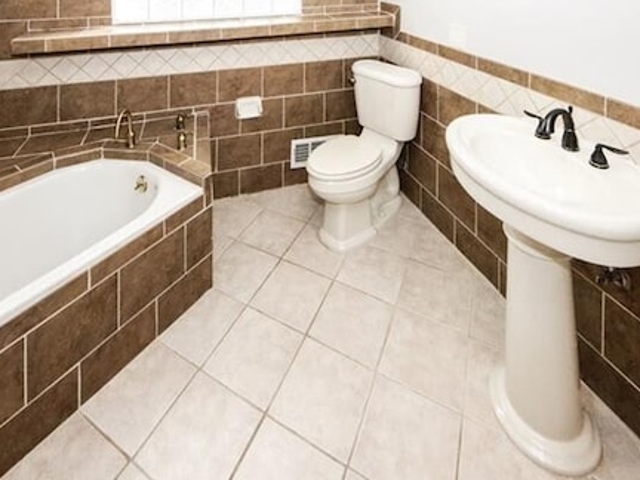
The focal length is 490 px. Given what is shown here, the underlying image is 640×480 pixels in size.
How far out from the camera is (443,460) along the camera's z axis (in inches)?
57.4

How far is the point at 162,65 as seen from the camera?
2671 millimetres

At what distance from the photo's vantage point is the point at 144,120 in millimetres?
2679

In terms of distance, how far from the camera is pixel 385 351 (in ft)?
6.20

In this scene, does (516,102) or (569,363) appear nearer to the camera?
(569,363)

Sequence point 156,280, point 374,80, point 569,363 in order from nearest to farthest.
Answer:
1. point 569,363
2. point 156,280
3. point 374,80

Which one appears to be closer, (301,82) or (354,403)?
(354,403)

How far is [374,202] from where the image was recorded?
9.32 feet

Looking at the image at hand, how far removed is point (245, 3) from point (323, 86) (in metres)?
0.66

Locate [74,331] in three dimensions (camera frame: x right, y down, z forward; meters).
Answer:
(-0.78, 0.29, 1.55)

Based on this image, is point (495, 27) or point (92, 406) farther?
point (495, 27)

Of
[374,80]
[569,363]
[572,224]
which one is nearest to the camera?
[572,224]

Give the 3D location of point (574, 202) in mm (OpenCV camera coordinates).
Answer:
(654, -97, 1297)

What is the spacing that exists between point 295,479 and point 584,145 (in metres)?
1.31

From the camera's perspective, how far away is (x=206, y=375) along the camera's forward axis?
1.76 m

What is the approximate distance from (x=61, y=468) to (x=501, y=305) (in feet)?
5.72

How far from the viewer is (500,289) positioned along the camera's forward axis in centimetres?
222

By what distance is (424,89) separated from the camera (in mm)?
2651

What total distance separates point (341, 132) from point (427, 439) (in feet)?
7.07

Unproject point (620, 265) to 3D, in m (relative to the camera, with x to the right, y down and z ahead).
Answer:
(0.64, 0.06, 1.08)

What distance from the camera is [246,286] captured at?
2267 mm

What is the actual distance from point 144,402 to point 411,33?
227 centimetres

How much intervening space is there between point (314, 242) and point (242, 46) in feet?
3.97
